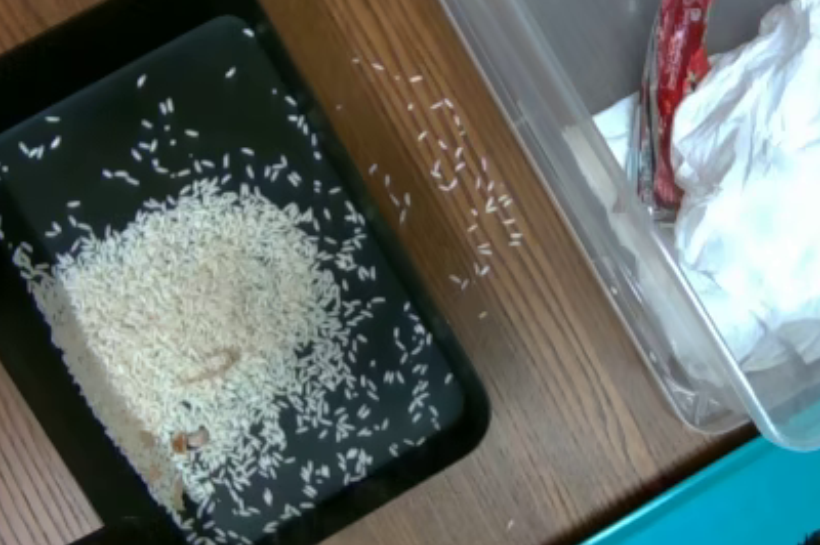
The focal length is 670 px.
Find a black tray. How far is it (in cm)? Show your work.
Position in the image: (183, 25)
Endpoints: (41, 38), (334, 531)
Span in the image = sqrt((334 - 41)**2 + (531 - 38)**2) = 573 px
True span ~ 28.7 cm
Distance = focal length * true span / span in the image = 670 * 28.7 / 573 = 33.6 cm
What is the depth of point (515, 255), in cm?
36.3
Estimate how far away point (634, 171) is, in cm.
35.7
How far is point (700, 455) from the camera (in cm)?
37.3
